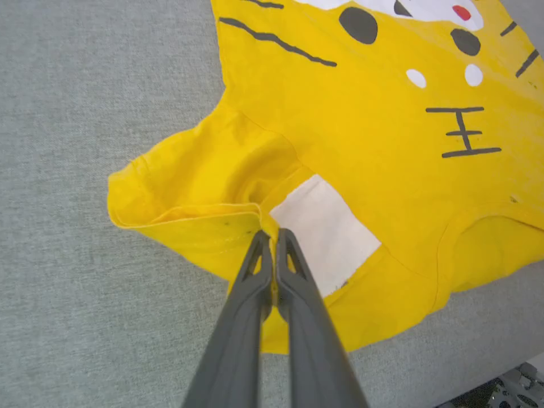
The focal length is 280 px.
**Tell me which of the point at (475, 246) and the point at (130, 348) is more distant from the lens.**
That would be the point at (475, 246).

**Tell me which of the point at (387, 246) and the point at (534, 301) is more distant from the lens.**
That would be the point at (534, 301).

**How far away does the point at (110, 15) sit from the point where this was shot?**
Its depth is about 176 mm.

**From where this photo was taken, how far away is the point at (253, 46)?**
Looks like 182 mm.

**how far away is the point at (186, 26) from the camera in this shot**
The depth is 182 mm.

